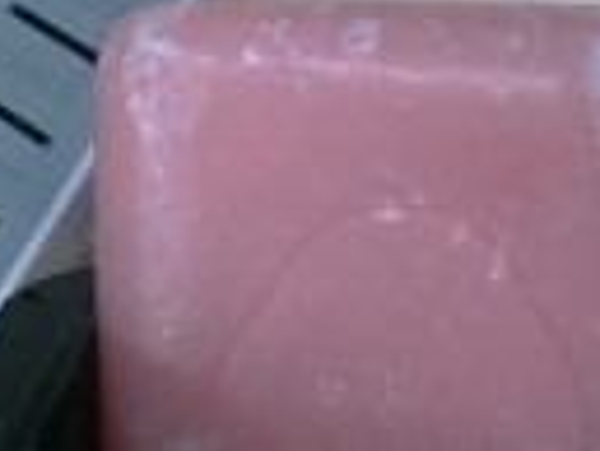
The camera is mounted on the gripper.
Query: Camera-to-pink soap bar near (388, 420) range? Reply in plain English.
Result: Its depth is about 81 millimetres.
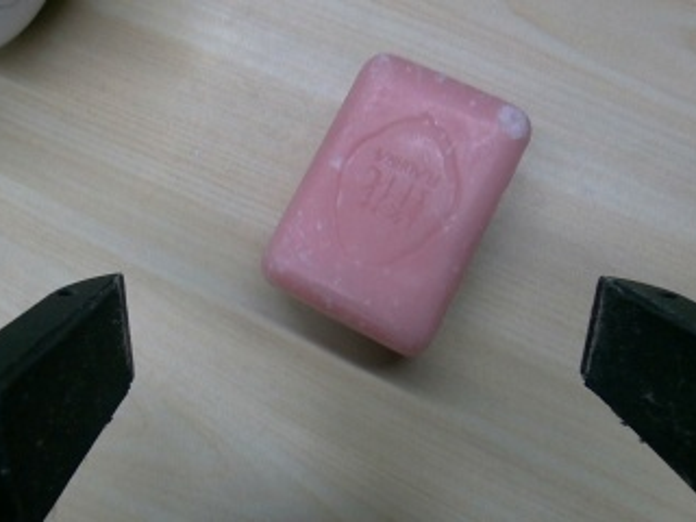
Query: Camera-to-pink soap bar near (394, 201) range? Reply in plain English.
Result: Its depth is about 128 millimetres.
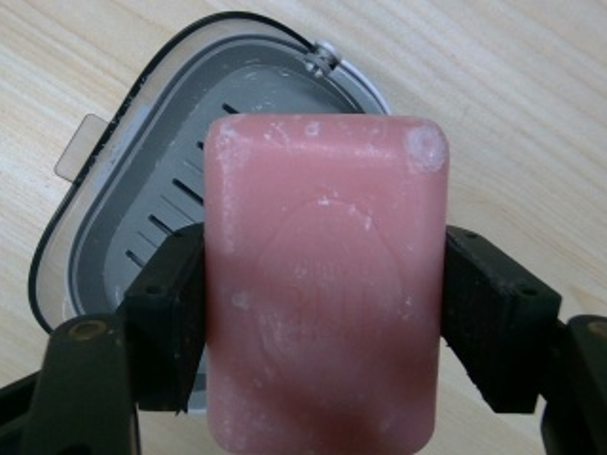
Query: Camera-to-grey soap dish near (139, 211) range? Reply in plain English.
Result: Its depth is about 154 millimetres.
